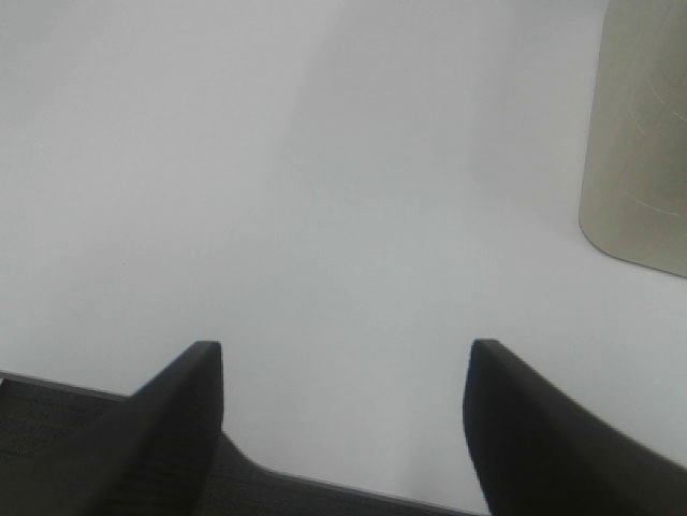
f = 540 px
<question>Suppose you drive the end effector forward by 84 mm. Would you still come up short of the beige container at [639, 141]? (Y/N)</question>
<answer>Y</answer>
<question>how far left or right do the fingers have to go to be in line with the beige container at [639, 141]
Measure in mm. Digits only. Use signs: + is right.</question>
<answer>176</answer>
